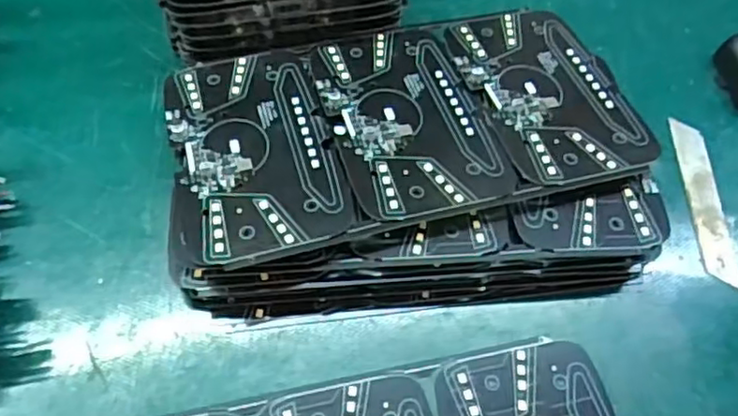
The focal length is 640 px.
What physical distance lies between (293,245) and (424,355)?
0.080 m

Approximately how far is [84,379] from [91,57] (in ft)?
0.629

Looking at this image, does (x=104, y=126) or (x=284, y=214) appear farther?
(x=104, y=126)

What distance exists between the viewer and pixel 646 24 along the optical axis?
407 mm

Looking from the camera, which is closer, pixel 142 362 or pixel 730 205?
pixel 142 362

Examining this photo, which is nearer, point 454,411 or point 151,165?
point 454,411

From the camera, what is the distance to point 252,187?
0.997 feet

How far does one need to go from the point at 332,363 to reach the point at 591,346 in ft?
0.400

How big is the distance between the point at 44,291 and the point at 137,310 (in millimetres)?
48

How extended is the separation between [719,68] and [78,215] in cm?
37.6

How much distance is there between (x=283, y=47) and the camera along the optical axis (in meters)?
0.368

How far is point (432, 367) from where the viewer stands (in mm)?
297

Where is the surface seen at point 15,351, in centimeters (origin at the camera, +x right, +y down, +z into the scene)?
(-16.2, 6.6, 29.6)

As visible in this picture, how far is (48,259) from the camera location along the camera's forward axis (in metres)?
0.318

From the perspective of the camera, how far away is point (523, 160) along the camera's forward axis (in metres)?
0.313

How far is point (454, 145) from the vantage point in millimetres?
319

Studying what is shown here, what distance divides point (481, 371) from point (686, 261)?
123 millimetres

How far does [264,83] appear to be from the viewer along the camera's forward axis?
34.5cm

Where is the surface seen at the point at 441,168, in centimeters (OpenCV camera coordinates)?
(3.5, -1.9, 30.9)

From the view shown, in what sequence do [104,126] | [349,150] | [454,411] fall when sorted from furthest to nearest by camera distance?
[104,126]
[349,150]
[454,411]

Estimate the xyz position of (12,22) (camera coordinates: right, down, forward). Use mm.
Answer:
(-217, -113, 390)

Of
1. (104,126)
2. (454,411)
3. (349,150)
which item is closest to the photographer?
(454,411)

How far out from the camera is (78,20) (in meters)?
0.394
